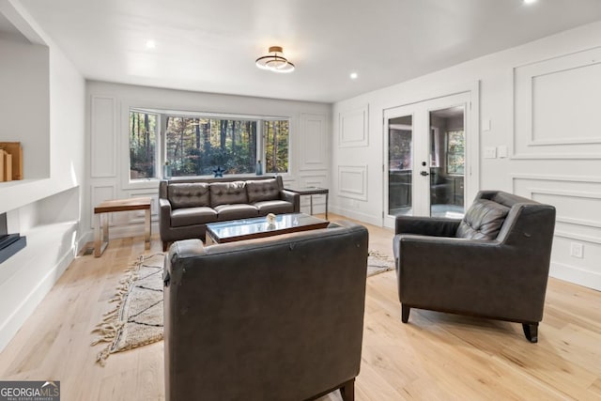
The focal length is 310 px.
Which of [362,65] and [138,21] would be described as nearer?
[138,21]

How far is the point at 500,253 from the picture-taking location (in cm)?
184

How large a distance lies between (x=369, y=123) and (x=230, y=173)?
8.54ft

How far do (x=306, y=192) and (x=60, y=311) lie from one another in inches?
141

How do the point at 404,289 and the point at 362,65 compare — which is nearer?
the point at 404,289

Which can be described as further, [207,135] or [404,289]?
[207,135]

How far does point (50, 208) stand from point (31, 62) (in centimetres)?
164

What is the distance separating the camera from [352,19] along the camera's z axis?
2537 mm

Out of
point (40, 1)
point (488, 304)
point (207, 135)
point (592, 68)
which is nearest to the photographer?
point (488, 304)

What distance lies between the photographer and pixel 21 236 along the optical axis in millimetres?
2775

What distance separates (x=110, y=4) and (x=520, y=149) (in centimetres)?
390

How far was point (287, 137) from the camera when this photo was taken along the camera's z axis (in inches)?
235

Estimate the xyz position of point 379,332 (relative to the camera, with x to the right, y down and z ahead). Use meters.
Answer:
(0.52, 0.87, 2.04)

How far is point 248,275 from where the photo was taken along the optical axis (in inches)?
39.9

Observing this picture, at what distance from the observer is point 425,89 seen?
421 centimetres

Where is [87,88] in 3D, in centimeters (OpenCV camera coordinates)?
(-295, -155, 428)

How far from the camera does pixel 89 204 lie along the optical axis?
436 centimetres

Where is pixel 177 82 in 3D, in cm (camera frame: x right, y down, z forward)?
(-175, -168, 439)

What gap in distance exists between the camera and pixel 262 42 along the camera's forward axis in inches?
118

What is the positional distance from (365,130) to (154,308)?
14.1ft

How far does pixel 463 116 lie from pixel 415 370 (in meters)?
3.20

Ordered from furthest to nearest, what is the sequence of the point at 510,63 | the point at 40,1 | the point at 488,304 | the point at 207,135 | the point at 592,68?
the point at 207,135, the point at 510,63, the point at 592,68, the point at 40,1, the point at 488,304

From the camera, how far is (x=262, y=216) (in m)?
4.35
